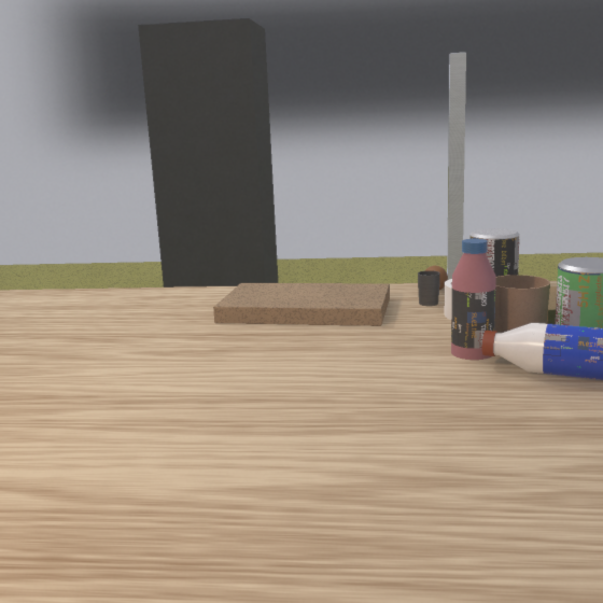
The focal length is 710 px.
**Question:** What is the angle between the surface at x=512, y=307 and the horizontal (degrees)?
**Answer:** 87 deg

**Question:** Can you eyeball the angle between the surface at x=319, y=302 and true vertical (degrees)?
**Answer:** 90 deg

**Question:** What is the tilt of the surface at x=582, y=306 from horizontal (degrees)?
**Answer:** 90 deg

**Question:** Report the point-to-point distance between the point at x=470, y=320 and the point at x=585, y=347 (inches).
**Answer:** 5.5in

